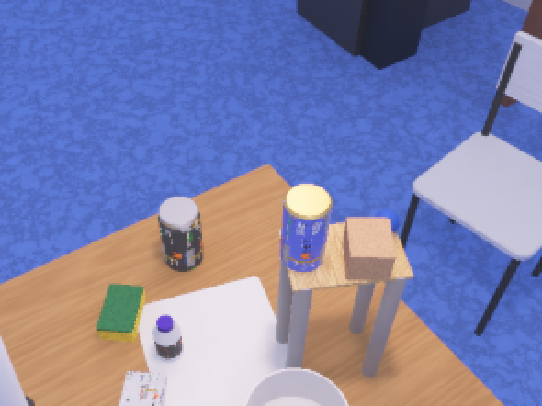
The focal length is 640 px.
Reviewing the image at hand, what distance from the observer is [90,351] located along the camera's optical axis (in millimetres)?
1167

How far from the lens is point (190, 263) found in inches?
50.54

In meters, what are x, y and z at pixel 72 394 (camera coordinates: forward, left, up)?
(1.106, 0.355, -0.341)

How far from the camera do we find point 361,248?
0.902m

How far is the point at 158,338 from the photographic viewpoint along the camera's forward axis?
110.6 centimetres

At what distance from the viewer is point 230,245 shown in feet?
4.454

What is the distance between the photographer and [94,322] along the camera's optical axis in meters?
1.212

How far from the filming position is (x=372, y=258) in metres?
0.894

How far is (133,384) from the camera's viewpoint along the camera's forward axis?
109.1cm
